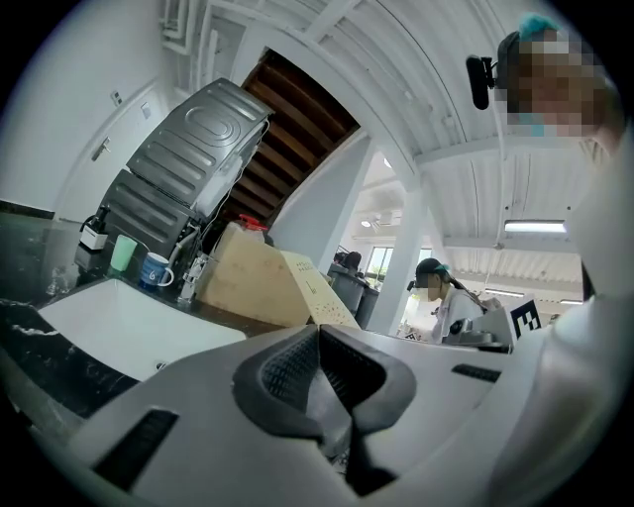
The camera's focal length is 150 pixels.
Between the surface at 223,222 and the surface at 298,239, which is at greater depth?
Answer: I'd go with the surface at 223,222.
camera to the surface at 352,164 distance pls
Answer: Its depth is about 1.32 m.
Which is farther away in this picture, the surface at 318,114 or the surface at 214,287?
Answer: Farther: the surface at 318,114
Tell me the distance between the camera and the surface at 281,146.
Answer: Roughly 1.53 m from the viewpoint.
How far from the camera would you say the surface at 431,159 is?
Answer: Somewhere near 1.26 m.
